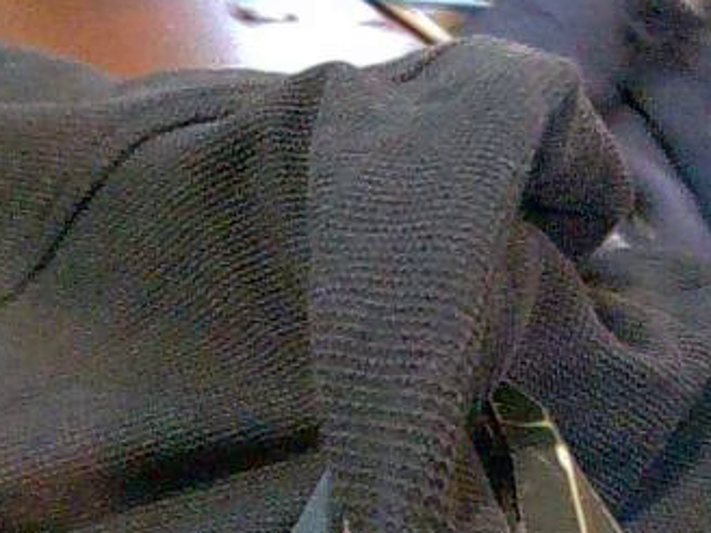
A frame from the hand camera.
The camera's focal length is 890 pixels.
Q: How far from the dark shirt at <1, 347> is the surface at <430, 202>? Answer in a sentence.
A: The distance from the surface at <430, 202> to the dark shirt at <1, 347> is 3.3 inches.
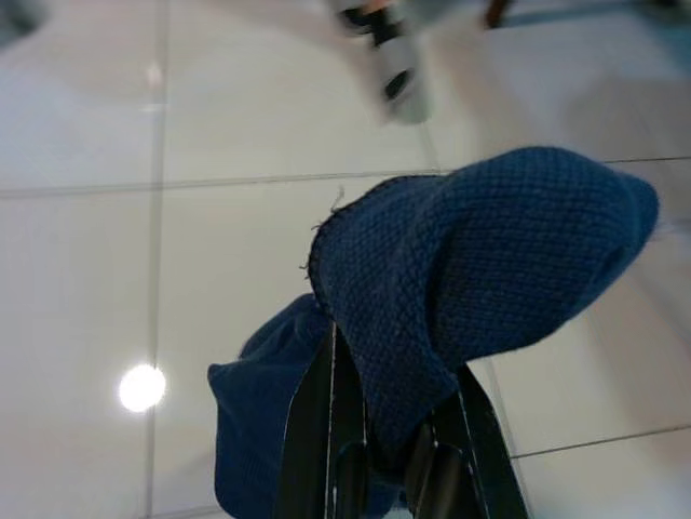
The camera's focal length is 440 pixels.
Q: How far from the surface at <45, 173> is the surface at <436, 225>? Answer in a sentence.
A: The distance from the surface at <436, 225> to the surface at <45, 173> is 40.4 inches.
